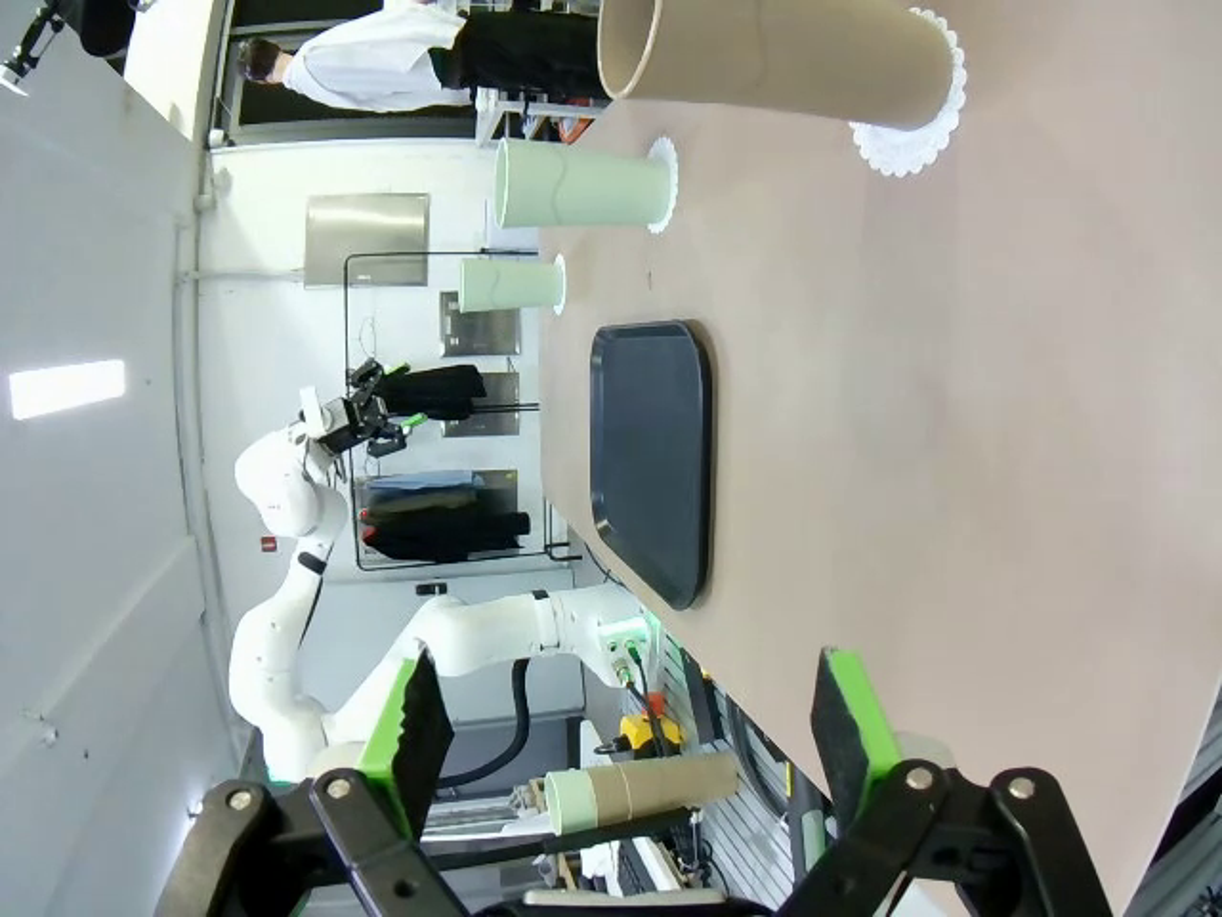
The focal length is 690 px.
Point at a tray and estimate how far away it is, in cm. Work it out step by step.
Pixel: (653, 461)
Edge pixels: (652, 323), (652, 589)
Apparent span = 589 − 323 = 266 px
Real span ≈ 26.5 cm
Depth = focal length × real span / apparent span = 690 × 26.5 / 266 = 68.7 cm
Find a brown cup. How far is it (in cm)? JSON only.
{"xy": [783, 58], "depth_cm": 24.4}
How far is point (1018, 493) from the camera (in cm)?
27.0
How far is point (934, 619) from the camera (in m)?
0.326
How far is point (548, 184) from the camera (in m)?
0.572
